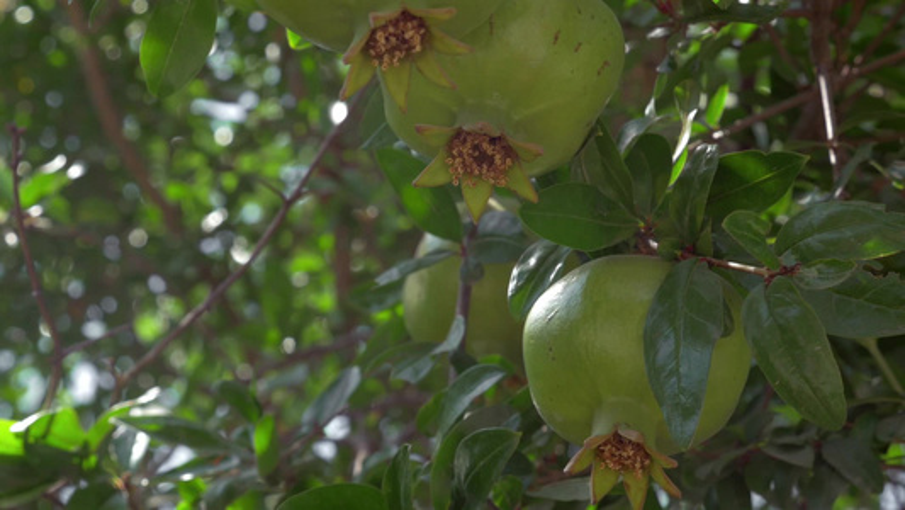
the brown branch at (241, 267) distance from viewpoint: 82 cm
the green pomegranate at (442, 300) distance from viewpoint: 71 cm
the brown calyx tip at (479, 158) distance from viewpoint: 55 cm
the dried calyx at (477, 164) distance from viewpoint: 55 cm
